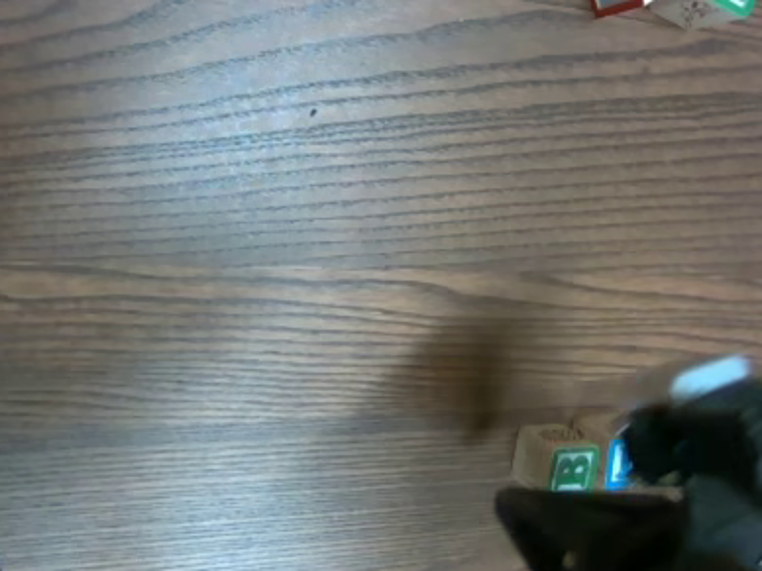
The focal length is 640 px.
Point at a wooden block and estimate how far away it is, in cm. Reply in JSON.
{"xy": [554, 454], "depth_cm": 33.0}
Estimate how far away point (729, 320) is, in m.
0.37
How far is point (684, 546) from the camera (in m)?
0.22
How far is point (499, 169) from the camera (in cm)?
29.9
